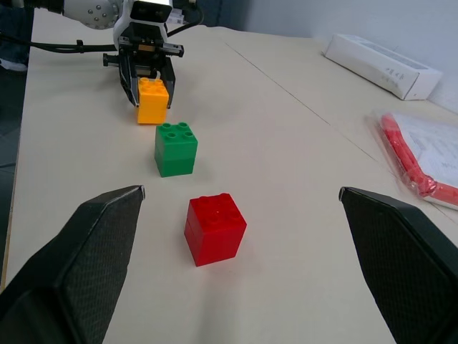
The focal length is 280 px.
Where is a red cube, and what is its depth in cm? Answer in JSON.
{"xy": [215, 229], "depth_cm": 18.1}
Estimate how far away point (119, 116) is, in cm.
32.6
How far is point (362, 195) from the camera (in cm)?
8.6
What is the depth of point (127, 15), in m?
0.311
